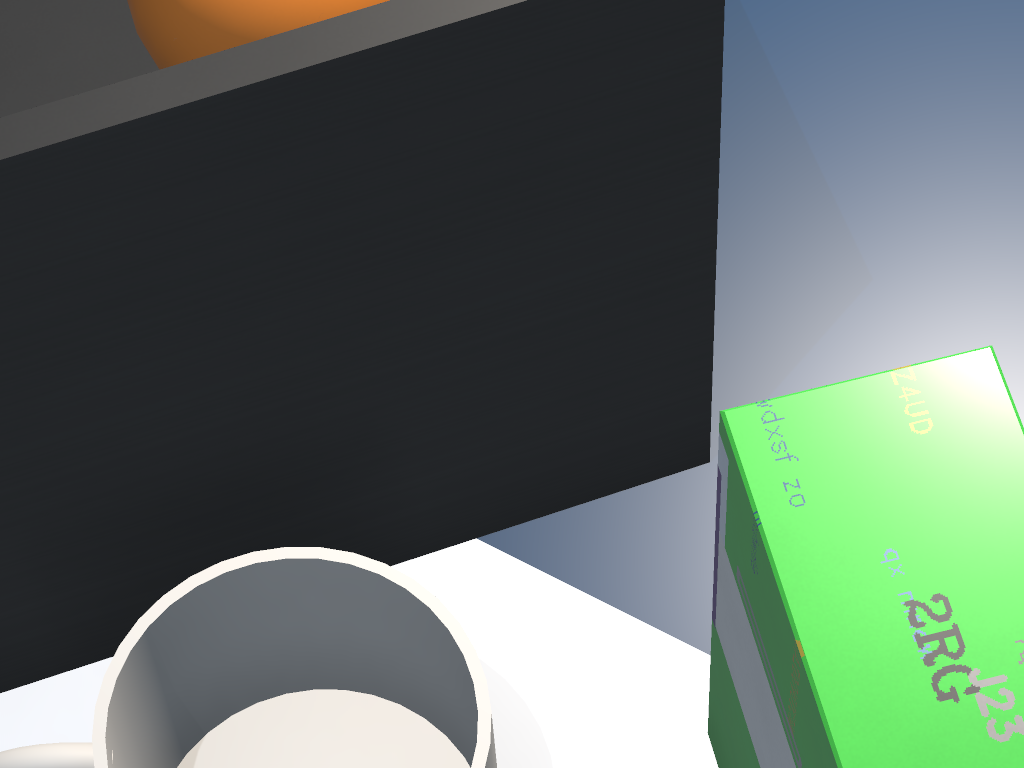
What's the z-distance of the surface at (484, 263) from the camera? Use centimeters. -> 73.2 cm.
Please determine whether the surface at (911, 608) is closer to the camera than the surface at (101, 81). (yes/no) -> Yes.
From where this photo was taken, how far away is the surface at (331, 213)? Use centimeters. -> 69.5 cm.
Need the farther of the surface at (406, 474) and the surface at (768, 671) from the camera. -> The surface at (406, 474).
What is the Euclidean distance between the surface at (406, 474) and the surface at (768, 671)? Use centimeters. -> 14.2 cm.
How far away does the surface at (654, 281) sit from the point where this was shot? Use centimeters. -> 76.4 cm.
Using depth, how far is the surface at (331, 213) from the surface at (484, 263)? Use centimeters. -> 5.0 cm.
